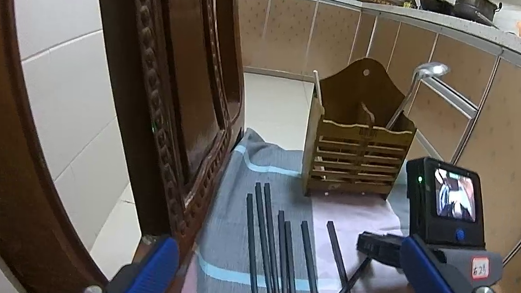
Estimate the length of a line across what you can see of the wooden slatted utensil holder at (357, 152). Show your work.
Physical span ≈ 20.7 cm
Edge pixels: (352, 195), (372, 58)
Span in the image = √((372 − 352)² + (195 − 58)²) = 138 px
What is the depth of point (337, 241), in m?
0.342
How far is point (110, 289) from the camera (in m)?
0.066
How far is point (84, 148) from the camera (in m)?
0.589
